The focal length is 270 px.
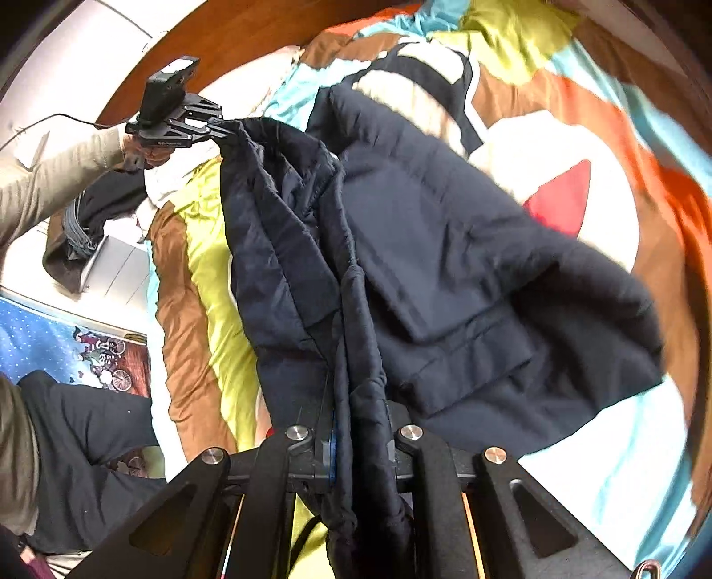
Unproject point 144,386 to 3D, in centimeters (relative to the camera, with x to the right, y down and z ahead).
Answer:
(-82.6, 30.8, 82.7)

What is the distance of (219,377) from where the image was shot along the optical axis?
1.465 ft

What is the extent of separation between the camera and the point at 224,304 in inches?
19.43

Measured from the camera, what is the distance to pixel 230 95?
59.5 cm

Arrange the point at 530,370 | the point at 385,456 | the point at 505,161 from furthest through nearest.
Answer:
the point at 505,161 > the point at 530,370 > the point at 385,456

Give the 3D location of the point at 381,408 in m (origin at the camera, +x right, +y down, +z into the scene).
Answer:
(0.009, 0.033, 0.086)

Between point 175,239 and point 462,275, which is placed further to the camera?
point 175,239

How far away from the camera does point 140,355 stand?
2.953 feet

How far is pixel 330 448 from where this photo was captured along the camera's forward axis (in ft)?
0.243

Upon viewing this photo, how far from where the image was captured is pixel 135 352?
35.06 inches

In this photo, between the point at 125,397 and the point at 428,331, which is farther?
the point at 125,397

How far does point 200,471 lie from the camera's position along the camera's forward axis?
5.6 cm

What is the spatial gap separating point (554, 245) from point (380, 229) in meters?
0.147

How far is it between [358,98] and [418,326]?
0.313m

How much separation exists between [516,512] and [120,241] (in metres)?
1.117

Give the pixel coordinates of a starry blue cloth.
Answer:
(40, 339)

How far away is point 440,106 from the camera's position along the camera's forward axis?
0.972 feet

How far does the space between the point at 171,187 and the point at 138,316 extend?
67.0 centimetres
